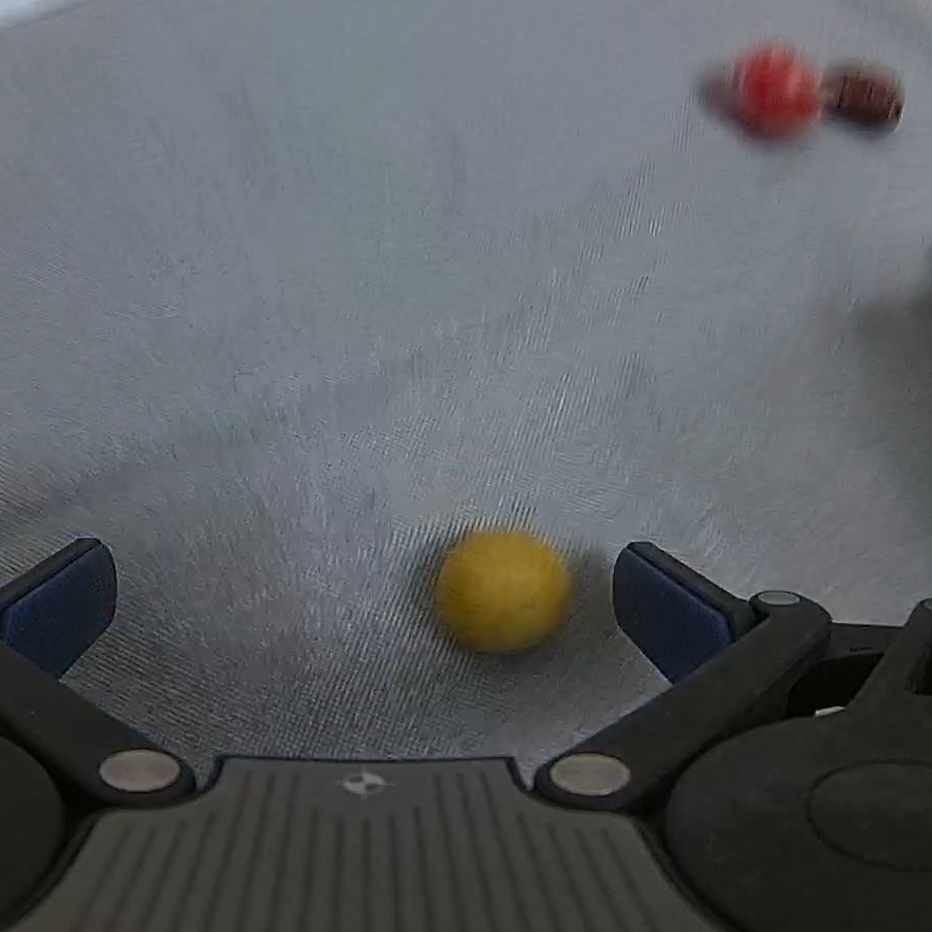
Which is closer: the yellow fruit seen at (502, 590), the dark brown fruit seen at (864, 96)? Answer: The yellow fruit
Could you tell me how far apart the yellow fruit seen at (502, 590) and the red fruit seen at (774, 94) really are in cm? A rough figure will do. Answer: 17 cm
To grasp the yellow fruit seen at (502, 590), what opening width is needed in cm? A rough figure will do. Answer: 3 cm
